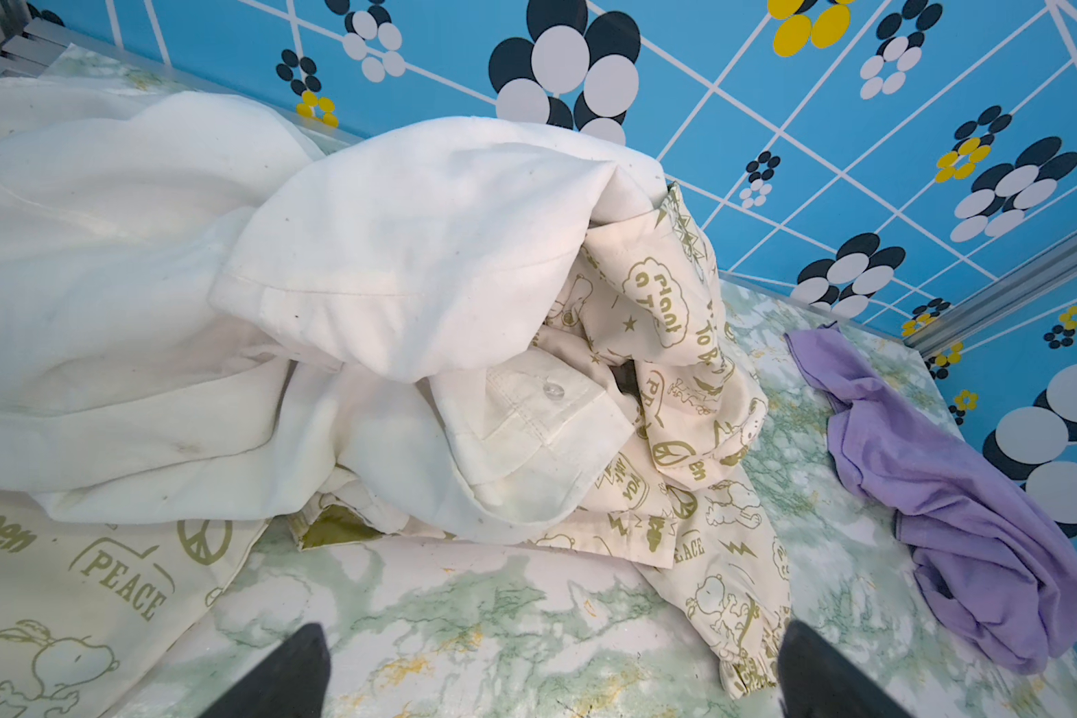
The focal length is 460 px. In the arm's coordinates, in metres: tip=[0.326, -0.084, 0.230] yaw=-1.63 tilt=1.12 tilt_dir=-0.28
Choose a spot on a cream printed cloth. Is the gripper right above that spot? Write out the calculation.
Cream printed cloth: pixel (22, 612)
Going straight down, the gripper lands at: (378, 704)
Offset right in the picture ≈ -0.166 m
Offset up in the picture ≈ 0.032 m
Picture right, in the arm's axes = (cos(yaw), sin(yaw)) = (cos(-1.63), sin(-1.63)) = (-0.059, -0.998)
Picture up, in the arm's axes = (-sin(yaw), cos(yaw)) = (0.998, -0.059)
Move = offset right × picture right + offset up × picture up = -0.166 × (-0.059, -0.998) + 0.032 × (0.998, -0.059) = (0.042, 0.164) m
New position = tip + move = (0.326, -0.084) + (0.042, 0.164) = (0.368, 0.080) m
Length of the move = √(0.042² + 0.164²) = 0.169 m
Lined up (within 0.02 m)? 0.169 ≥ 0.02, so no
